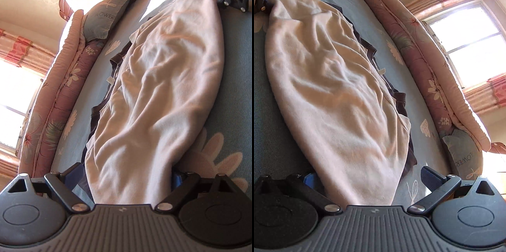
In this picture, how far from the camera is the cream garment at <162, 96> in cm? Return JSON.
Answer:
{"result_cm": 17.2}
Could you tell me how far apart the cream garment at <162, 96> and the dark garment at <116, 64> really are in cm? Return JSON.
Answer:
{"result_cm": 26.0}
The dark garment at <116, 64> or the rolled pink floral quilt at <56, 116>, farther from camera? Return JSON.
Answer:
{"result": "rolled pink floral quilt"}
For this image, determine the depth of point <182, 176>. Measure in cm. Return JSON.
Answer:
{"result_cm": 9.6}
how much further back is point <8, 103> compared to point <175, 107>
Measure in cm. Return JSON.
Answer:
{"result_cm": 164.4}
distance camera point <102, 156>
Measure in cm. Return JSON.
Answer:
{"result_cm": 22.4}
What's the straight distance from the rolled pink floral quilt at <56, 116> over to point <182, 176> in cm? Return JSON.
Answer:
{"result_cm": 76.7}
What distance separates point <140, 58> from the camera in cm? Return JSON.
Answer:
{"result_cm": 24.5}
